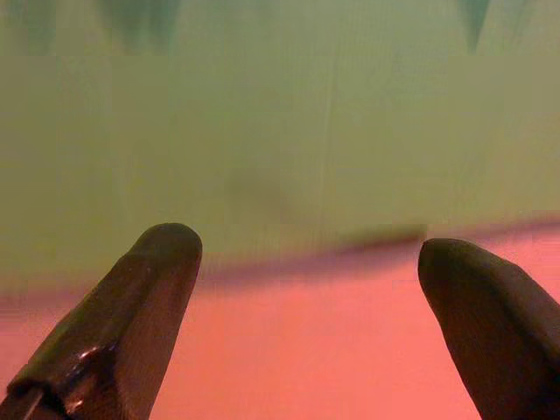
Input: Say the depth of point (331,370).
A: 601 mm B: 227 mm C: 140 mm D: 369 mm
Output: D
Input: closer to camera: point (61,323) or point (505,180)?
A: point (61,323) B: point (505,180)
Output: A
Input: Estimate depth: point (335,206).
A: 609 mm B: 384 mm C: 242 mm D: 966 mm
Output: C
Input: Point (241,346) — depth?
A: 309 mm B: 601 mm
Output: A
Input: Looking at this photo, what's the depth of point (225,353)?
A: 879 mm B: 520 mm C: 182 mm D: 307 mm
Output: D
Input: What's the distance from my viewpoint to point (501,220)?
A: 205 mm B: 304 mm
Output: B
